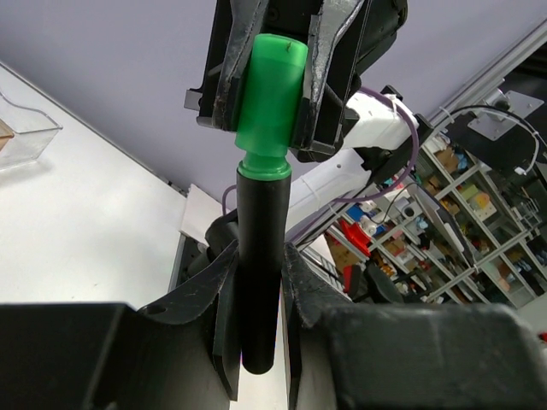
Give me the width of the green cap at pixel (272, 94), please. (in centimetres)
1.5 cm
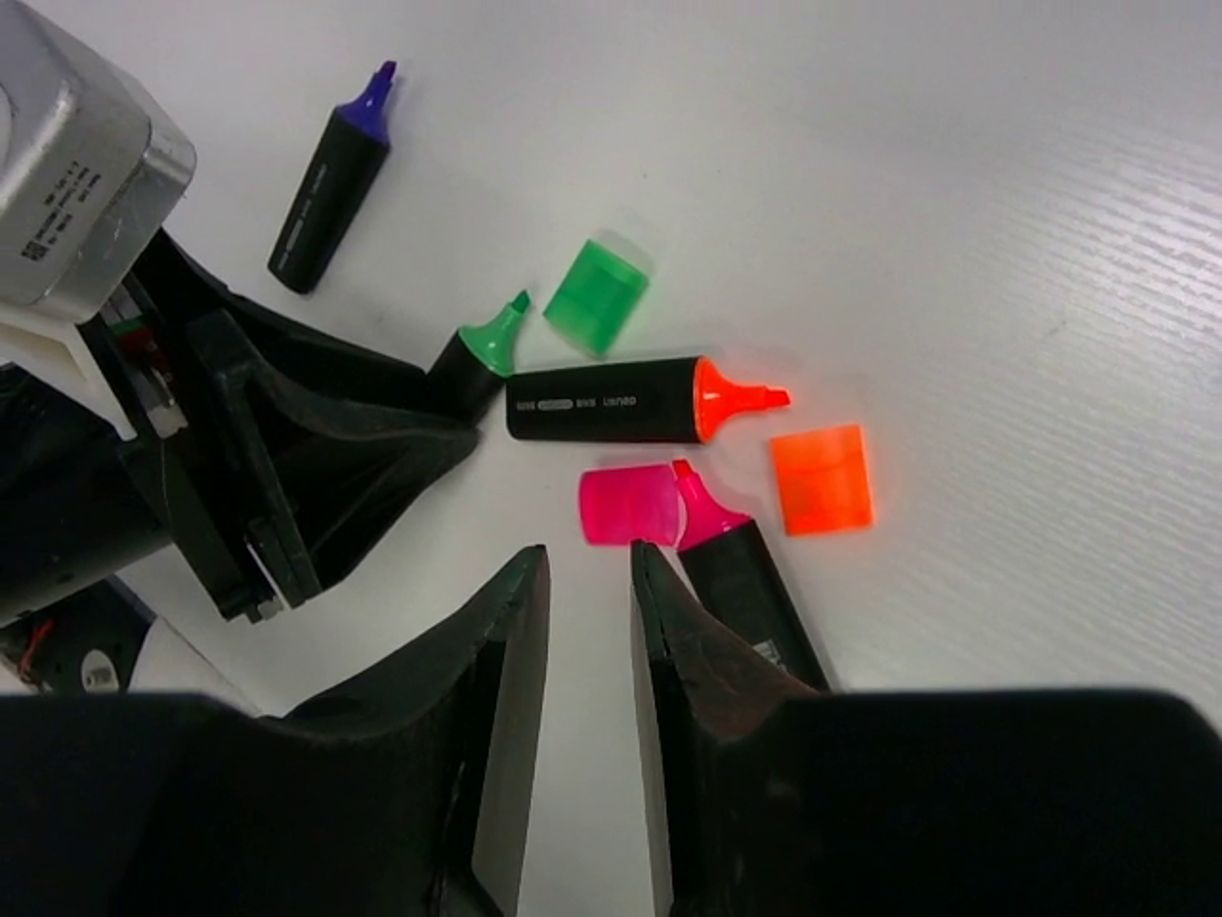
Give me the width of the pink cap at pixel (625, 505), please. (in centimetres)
2.4 cm
